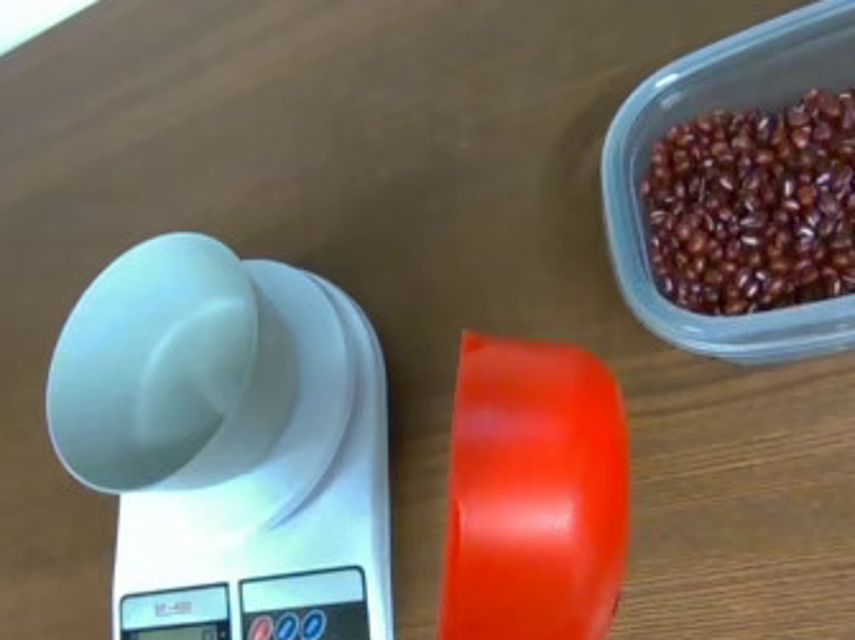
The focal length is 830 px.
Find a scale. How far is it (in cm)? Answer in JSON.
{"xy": [253, 582], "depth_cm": 38.2}
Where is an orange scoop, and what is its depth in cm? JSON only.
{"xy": [537, 521], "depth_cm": 9.4}
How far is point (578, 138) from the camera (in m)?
0.402
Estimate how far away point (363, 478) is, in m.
0.371
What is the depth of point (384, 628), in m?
0.354
